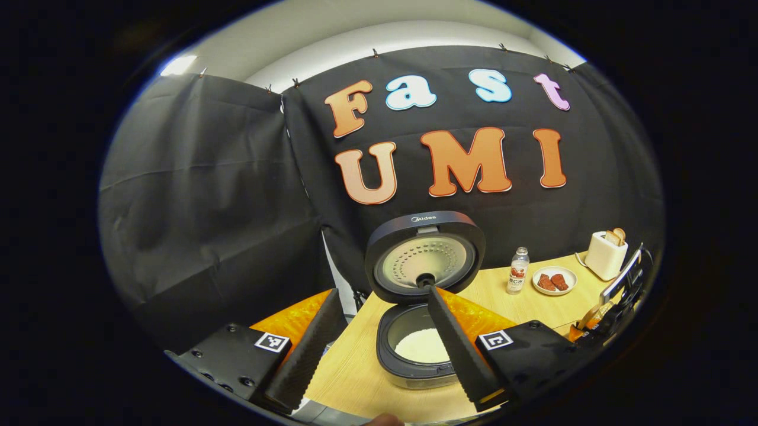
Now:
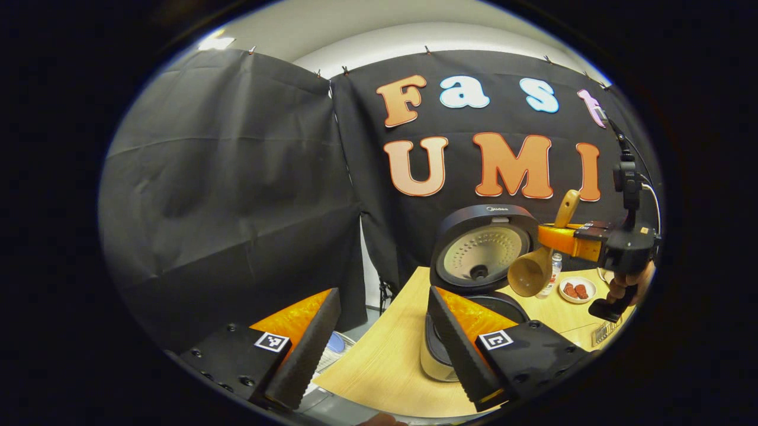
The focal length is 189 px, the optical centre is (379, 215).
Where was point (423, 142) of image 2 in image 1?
[371, 149]
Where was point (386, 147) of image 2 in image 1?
[337, 158]
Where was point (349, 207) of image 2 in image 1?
[308, 222]
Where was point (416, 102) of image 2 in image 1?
[362, 108]
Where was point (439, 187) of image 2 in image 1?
[392, 193]
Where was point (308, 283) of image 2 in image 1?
[278, 300]
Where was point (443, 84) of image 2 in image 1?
[389, 86]
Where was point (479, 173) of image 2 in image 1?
[431, 174]
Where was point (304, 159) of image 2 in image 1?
[256, 179]
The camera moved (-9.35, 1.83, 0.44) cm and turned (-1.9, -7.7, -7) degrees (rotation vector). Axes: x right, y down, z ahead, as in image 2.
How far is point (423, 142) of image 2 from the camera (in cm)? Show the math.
Match in image 1: (371, 149)
Lens distortion: too large to triangulate
Depth ≈ 87.2 cm
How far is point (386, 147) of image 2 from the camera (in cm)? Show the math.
Match in image 1: (337, 158)
Lens distortion: too large to triangulate
Depth ≈ 100.9 cm
